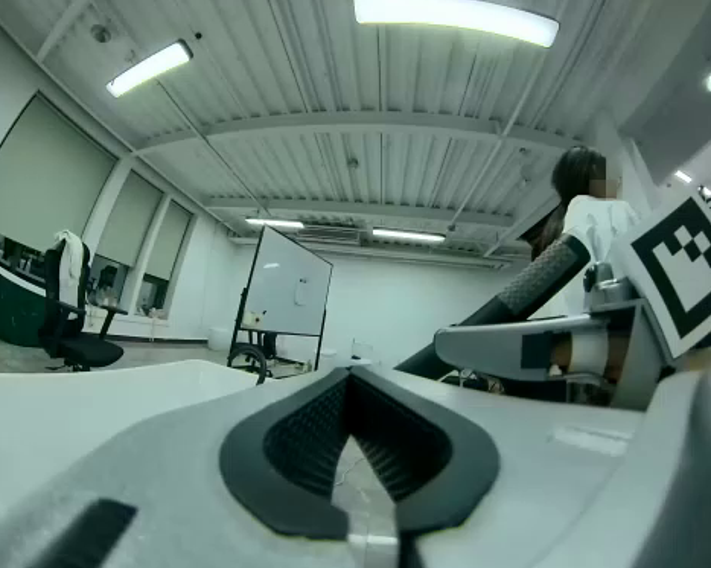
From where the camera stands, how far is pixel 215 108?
69.46 inches

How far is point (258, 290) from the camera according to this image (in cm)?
177.8

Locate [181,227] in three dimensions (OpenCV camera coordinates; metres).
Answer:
(-3.362, -1.032, 3.691)

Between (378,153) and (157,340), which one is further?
(157,340)

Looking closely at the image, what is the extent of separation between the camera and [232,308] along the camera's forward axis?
4841 millimetres

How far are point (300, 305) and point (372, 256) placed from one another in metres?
2.86

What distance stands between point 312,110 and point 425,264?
3.72 meters

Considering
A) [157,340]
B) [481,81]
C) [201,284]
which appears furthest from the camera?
[201,284]

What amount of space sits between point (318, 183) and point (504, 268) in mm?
4252

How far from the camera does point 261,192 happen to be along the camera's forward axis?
3.43 m

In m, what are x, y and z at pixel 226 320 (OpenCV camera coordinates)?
(-2.917, 0.880, 4.786)

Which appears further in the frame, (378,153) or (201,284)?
(201,284)

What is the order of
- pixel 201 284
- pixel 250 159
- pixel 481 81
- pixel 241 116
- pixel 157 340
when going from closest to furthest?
pixel 481 81 < pixel 241 116 < pixel 250 159 < pixel 157 340 < pixel 201 284

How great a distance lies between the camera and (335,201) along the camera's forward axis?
3481mm

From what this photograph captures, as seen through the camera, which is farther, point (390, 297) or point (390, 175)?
point (390, 297)

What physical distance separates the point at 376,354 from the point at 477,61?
14.760 ft

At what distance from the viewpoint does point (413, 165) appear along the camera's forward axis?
8.189 ft

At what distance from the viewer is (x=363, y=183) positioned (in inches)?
117.26

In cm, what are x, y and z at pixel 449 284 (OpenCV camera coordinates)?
(196.4, 2.1, 463.8)

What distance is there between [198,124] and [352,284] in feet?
12.50

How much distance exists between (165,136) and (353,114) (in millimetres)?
2520

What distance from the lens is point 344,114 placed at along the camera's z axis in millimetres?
1783

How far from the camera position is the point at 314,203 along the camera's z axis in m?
3.51
